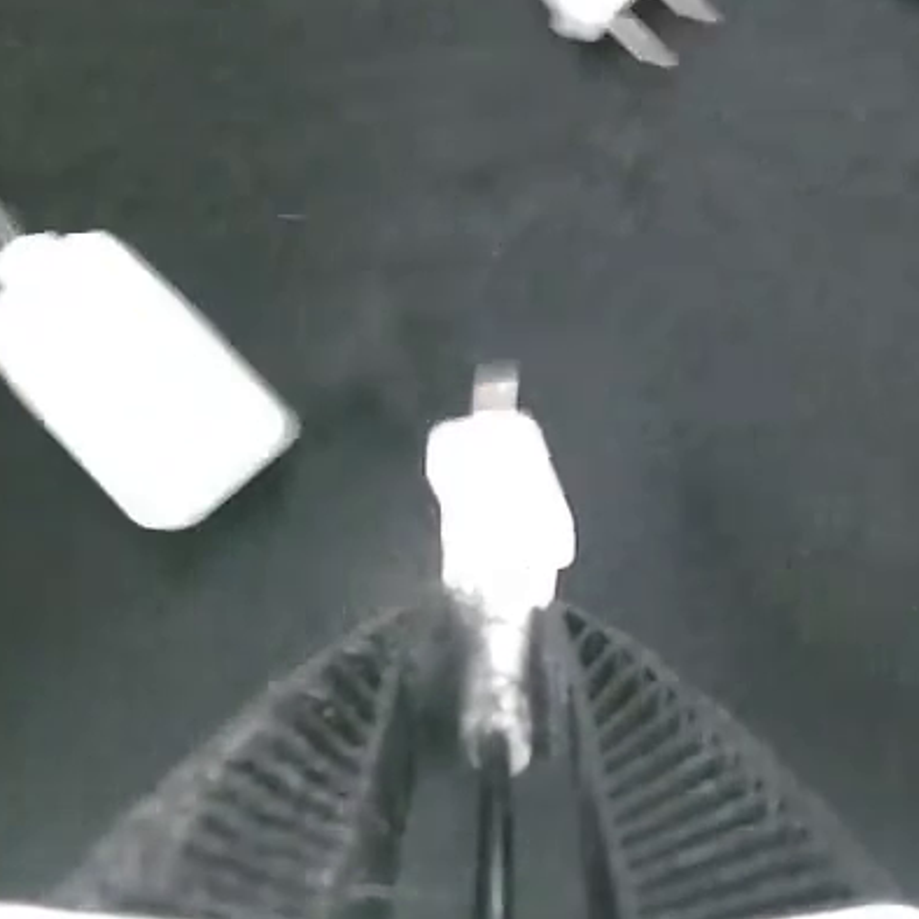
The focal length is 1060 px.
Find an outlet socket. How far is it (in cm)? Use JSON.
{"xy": [127, 374], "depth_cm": 19.3}
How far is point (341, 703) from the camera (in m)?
0.106
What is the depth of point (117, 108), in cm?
19.2
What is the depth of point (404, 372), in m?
0.200
